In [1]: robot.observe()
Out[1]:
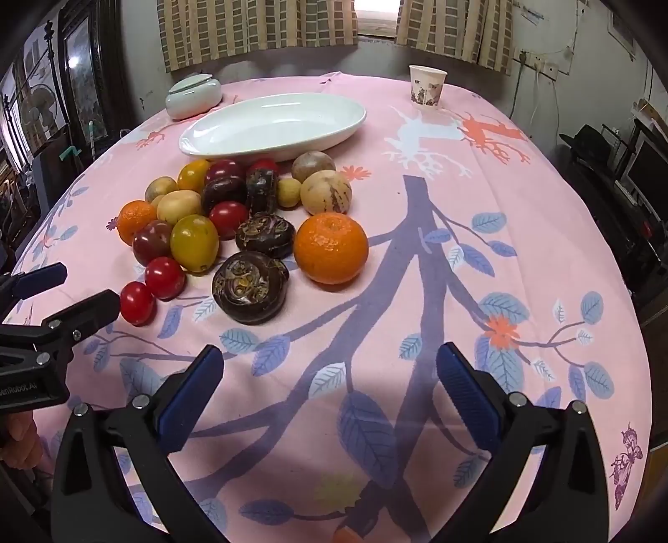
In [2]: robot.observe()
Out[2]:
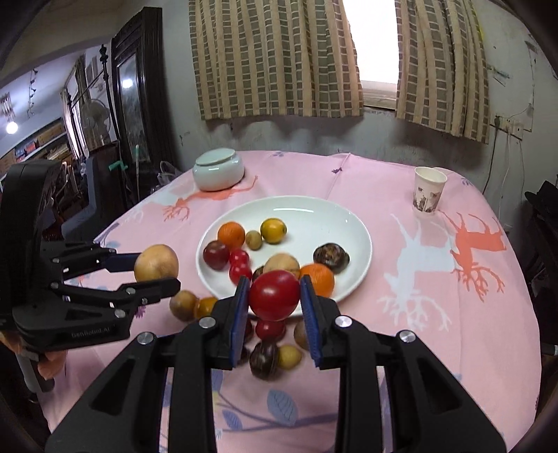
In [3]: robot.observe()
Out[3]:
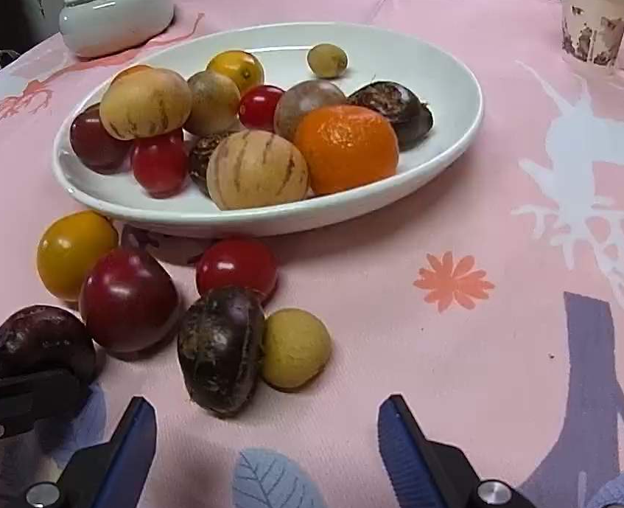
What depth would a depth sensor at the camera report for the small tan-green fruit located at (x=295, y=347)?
about 0.146 m
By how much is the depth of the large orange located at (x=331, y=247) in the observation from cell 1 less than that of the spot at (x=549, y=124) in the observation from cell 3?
0.117 m
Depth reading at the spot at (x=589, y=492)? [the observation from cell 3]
about 0.116 m
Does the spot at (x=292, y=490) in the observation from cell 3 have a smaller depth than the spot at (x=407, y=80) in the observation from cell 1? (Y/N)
Y
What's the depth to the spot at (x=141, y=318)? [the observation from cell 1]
about 0.143 m
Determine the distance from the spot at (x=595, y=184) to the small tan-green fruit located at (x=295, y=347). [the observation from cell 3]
about 0.196 m
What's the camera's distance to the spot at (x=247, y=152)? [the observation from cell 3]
about 0.166 m
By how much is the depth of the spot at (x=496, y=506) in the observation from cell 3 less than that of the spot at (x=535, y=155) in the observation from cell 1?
0.208 m
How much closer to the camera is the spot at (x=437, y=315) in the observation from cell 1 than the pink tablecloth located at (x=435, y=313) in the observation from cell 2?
0.048 m
